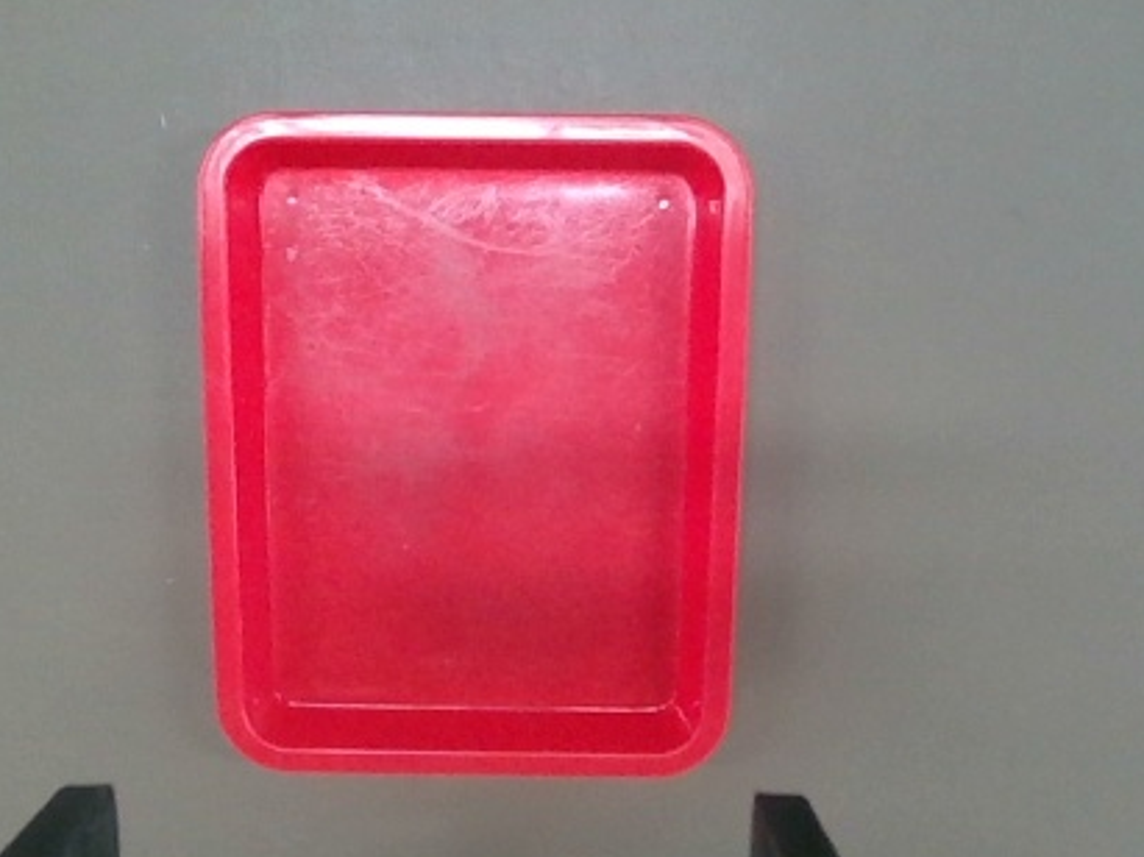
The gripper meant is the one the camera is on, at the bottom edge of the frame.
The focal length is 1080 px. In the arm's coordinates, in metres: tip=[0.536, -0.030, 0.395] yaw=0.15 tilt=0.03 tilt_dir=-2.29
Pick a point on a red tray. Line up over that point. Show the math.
Red tray: pixel (474, 321)
Going straight down, the gripper lands at: (504, 435)
Offset right in the image ≈ -0.015 m
Offset up in the image ≈ 0.060 m
Image right, in the arm's axes = (cos(yaw), sin(yaw)) = (cos(0.15), sin(0.15)) = (0.989, 0.149)
Image up, in the arm's axes = (-sin(yaw), cos(yaw)) = (-0.149, 0.989)
Move = offset right * image right + offset up * image up = -0.015 * (0.989, 0.149) + 0.060 * (-0.149, 0.989) = (-0.024, 0.057) m
Goal = tip + move = (0.536, -0.030) + (-0.024, 0.057) = (0.512, 0.027) m
Length of the move = sqrt((-0.024)^2 + 0.057^2) = 0.062 m
Already lined up (within 0.02 m)? 0.062 >= 0.02, so no
